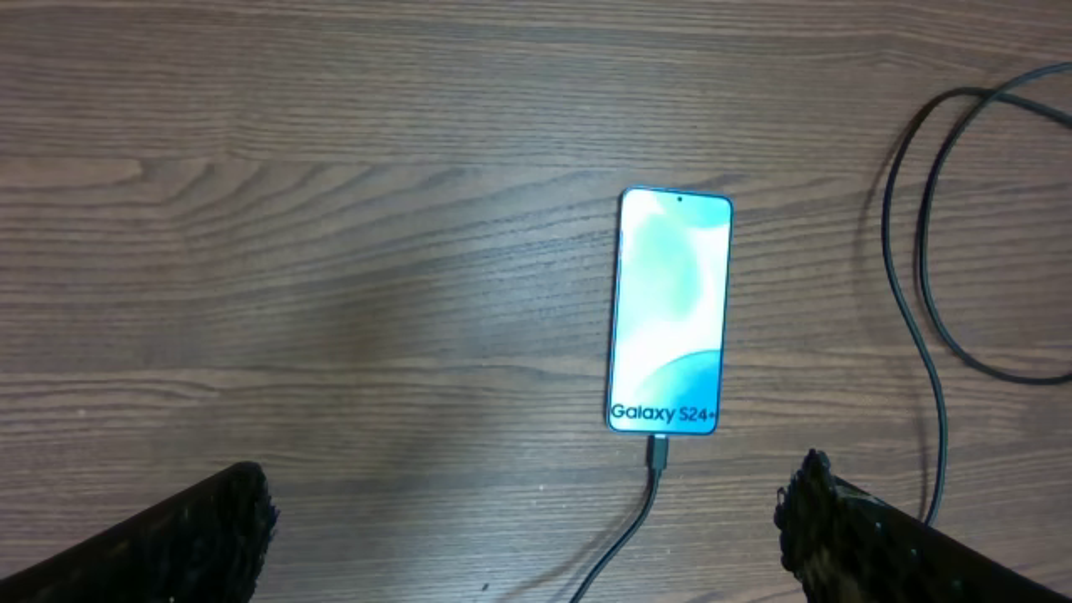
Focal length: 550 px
The longest measurement of the phone at (675, 223) is around 16 centimetres.
A gripper closing on the phone at (675, 223) needs an opening of about 7 centimetres.
